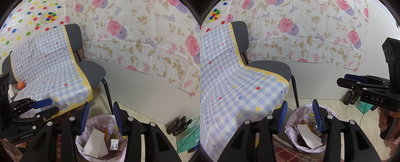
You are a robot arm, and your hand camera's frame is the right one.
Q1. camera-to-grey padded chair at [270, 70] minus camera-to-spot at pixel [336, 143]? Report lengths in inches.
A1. The grey padded chair at [270, 70] is more remote from the camera than the spot at pixel [336, 143] by 11.1 inches.

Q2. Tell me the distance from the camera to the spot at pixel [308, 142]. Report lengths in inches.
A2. Along the camera's viewing axis, the spot at pixel [308, 142] is 10.7 inches out.

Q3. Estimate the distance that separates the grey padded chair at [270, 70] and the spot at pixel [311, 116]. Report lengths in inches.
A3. Measured in 3D, the distance from the grey padded chair at [270, 70] to the spot at pixel [311, 116] is 14.1 inches.

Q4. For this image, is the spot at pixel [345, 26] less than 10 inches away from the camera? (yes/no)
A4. no

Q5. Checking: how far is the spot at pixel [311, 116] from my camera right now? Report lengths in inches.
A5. Measured from the camera, the spot at pixel [311, 116] is 17.8 inches away.

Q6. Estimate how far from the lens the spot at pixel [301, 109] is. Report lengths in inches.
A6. From the viewpoint of this photo, the spot at pixel [301, 109] is 15.8 inches away.

